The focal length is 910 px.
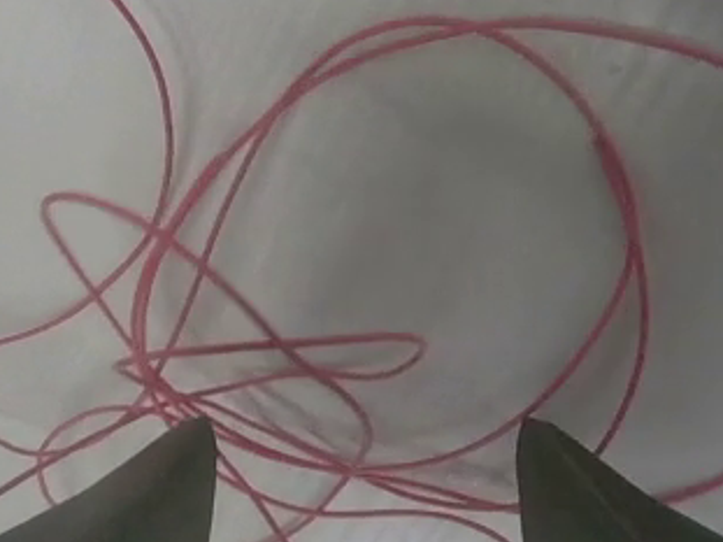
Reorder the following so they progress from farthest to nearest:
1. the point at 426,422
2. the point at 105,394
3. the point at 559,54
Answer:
the point at 105,394 > the point at 426,422 > the point at 559,54

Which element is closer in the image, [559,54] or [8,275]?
[559,54]

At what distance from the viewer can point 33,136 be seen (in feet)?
0.58

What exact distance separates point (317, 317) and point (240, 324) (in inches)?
0.64

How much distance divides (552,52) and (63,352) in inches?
4.52

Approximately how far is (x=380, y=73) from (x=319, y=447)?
0.228 ft

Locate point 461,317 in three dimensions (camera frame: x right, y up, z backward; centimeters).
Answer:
(1.7, -0.8, -15.3)

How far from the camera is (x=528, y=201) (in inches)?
5.67

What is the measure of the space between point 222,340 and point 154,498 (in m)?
0.07

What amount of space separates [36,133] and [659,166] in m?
0.12

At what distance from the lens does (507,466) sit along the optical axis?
157mm

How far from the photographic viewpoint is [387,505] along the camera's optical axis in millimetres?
168

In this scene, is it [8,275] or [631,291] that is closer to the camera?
[631,291]

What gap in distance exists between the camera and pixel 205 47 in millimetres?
159

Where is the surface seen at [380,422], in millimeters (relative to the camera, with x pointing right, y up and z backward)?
(3, -28, -164)

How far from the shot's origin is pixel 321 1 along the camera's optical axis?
0.489 ft

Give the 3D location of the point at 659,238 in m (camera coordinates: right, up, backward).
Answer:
(0.045, 0.005, -0.138)

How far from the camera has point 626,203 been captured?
0.14 m

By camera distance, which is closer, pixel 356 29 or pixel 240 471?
pixel 356 29

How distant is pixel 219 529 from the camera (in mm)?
185

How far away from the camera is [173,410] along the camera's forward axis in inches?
7.13

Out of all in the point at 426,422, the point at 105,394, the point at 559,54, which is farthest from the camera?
the point at 105,394

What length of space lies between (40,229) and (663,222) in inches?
4.66
